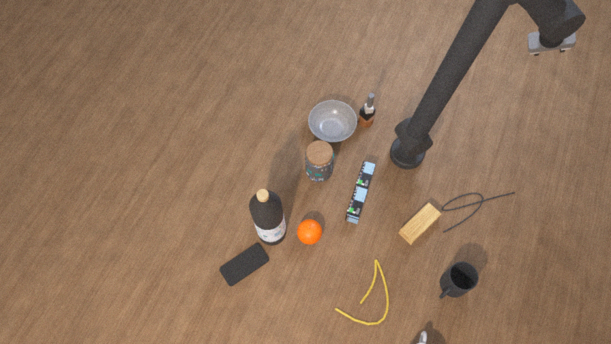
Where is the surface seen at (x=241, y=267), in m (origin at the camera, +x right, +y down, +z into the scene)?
(-0.192, 0.289, 1.418)

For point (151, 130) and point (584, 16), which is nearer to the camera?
point (584, 16)

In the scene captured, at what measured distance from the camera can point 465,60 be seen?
3.624 ft

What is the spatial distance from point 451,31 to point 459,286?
3.185 ft

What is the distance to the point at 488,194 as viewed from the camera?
1.513 metres

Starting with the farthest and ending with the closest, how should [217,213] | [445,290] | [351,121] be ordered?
[351,121] > [217,213] > [445,290]

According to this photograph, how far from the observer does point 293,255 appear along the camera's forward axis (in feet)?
4.722

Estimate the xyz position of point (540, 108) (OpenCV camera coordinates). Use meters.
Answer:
(0.822, -0.223, 1.646)

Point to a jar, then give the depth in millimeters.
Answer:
(319,161), 1423 millimeters

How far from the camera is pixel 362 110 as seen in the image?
156.3cm

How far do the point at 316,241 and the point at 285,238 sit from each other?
106 mm

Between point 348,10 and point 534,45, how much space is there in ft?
2.674

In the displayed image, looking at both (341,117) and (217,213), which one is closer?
(217,213)

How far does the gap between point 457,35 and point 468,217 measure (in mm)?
624

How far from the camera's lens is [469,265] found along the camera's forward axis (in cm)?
131.3

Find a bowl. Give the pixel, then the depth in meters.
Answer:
[332, 121], 1.633 meters

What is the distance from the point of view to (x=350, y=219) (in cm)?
146.2

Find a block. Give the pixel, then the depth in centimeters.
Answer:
(419,223), 143.6 centimeters

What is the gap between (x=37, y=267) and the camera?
1.437 m

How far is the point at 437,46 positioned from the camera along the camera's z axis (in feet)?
5.794
